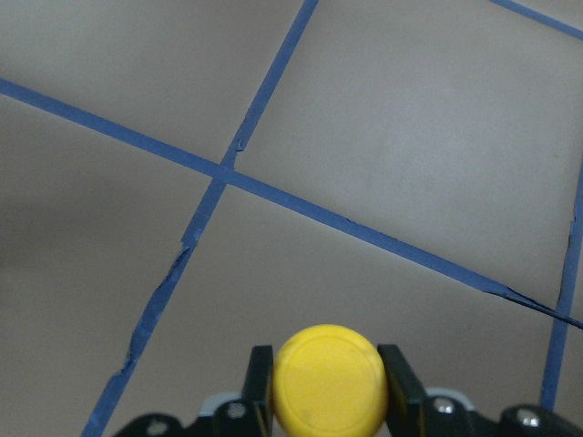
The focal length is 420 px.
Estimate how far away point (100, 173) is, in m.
0.268
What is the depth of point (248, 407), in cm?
11.3
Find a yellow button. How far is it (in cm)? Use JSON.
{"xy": [331, 393], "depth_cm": 13.4}
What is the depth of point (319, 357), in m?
0.139
